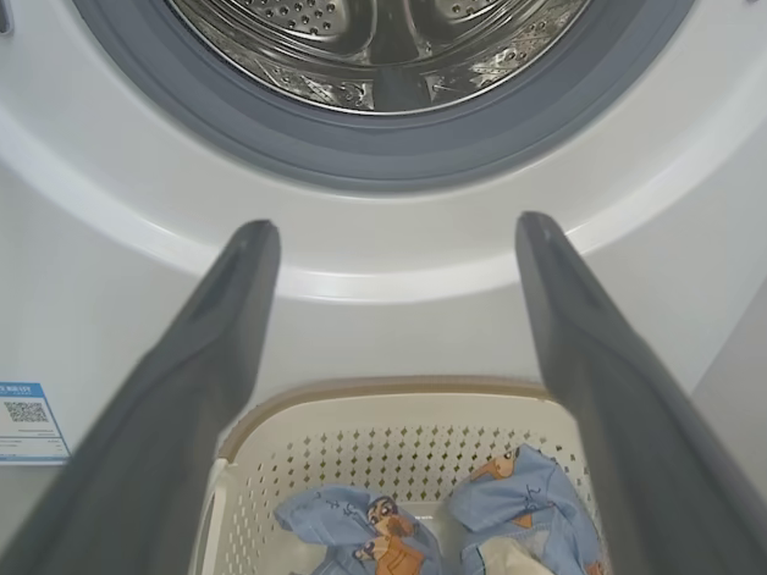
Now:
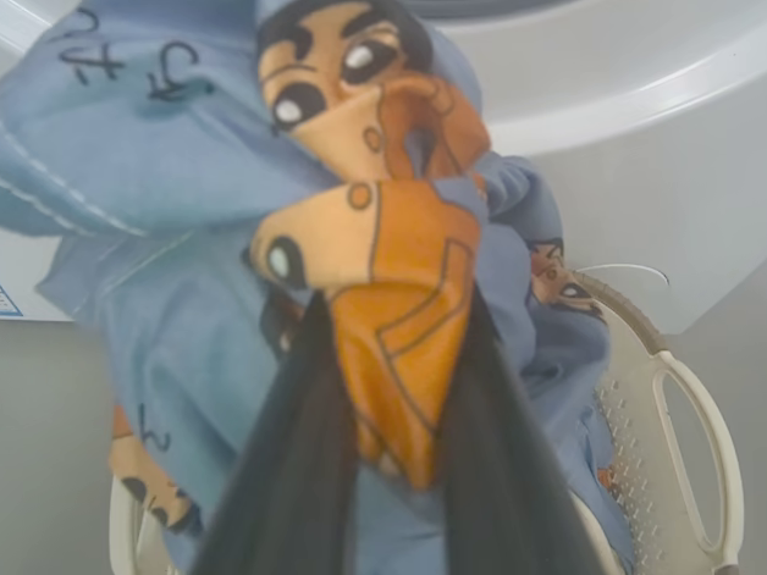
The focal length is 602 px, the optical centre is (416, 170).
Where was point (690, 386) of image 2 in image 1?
hidden
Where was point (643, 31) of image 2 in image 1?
[566, 190]
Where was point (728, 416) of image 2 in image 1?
hidden
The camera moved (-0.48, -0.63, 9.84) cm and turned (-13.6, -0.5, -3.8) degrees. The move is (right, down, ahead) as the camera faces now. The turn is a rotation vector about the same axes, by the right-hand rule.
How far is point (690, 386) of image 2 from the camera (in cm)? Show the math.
Same point in image 1: hidden, so can't triangulate
Depth by eye ≈ 33.9 cm
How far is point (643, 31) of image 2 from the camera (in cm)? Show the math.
Same point in image 1: (566, 190)
Lens distortion: small
With the camera's turn undone = (566, 190) rotated by (13.6, 0.5, 3.8) degrees = (578, 56)
Disparity in x = 578 - 643 = -65 px
Pixels from centre = 578 - 416 = 162 px
Depth = (focal length · move right - pixels from centre · move ahead) / disparity = (602 · (-0.48) - 162 · 9.84) / (-65) = (-288.96 - 1594.08) / (-65) = -1883.04 / (-65) = 29.0 cm
